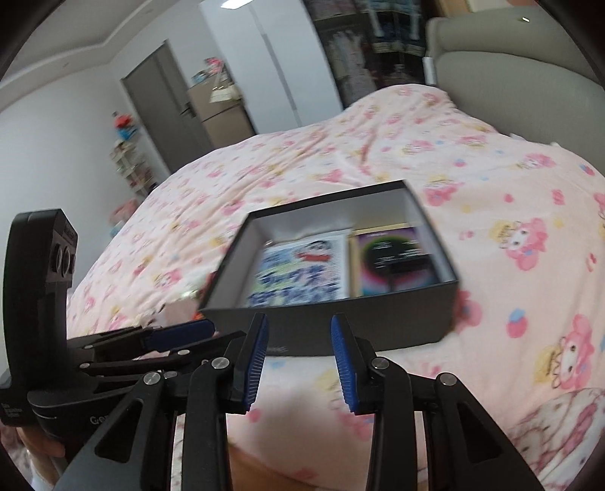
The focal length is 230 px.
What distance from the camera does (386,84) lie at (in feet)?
4.654

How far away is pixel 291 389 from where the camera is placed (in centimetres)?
25.7

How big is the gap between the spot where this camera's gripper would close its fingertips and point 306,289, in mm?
205

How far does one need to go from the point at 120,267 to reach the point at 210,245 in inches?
18.17

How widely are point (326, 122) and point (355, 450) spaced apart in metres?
1.227

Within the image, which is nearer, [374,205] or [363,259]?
[363,259]

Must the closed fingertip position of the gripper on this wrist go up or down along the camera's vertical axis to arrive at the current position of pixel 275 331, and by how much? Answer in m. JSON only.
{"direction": "down", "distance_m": 0.048}

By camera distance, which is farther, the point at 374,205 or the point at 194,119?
the point at 194,119

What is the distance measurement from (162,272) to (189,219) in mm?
242

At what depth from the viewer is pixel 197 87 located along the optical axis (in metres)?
1.550

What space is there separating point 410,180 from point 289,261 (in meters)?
0.326

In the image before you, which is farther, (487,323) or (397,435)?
(487,323)

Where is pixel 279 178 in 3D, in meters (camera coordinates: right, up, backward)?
(-0.068, 0.263, -0.736)

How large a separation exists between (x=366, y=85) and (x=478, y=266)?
188.0 centimetres

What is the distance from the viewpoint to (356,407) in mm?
61

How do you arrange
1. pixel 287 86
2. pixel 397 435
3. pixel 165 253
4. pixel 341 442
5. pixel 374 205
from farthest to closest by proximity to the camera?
pixel 287 86 > pixel 165 253 > pixel 374 205 > pixel 341 442 > pixel 397 435

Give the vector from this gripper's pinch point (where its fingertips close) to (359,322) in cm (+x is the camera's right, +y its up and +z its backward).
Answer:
(6.0, -2.9, -10.1)

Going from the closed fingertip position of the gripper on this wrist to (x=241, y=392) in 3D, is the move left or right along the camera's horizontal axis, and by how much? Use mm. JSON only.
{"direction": "left", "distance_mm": 21}

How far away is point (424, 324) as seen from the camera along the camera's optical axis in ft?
0.727

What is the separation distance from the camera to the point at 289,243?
45.7cm

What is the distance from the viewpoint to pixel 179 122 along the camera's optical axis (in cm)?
212.4

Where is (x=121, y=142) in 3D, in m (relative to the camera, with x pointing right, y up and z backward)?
(-2.001, 1.301, -1.813)

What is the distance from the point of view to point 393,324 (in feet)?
0.742

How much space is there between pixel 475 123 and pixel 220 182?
0.975 meters

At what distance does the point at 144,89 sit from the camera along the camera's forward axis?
1.758 m

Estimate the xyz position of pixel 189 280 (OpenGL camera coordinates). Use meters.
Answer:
(-0.261, -0.053, -0.509)

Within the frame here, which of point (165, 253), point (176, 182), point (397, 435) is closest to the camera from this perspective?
point (397, 435)
